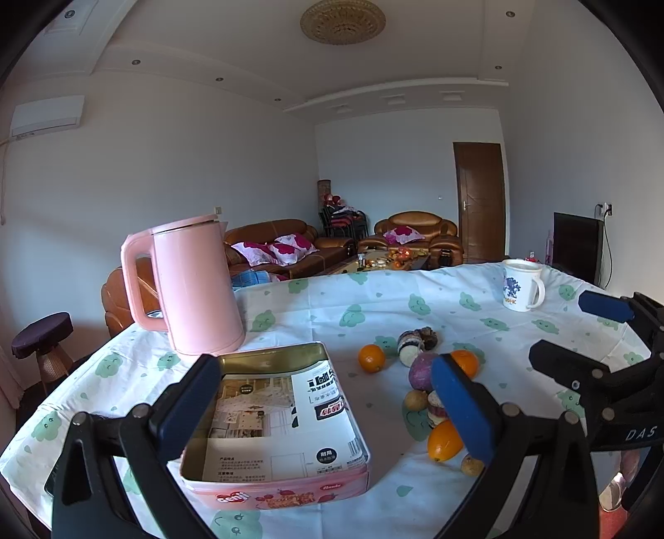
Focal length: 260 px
the spot at (287, 363) depth estimate = 13.1 inches
depth at the pink kettle at (194, 285) = 13.8 inches
spatial distance the spot at (287, 363) to the pink kettle at (194, 285) = 7.2 inches
the open pink tin at (286, 491) depth value = 5.3 inches
camera distance difference the spot at (321, 184) vs the spot at (171, 442) = 184.6 inches
the spot at (242, 259) distance from lens = 99.6 inches
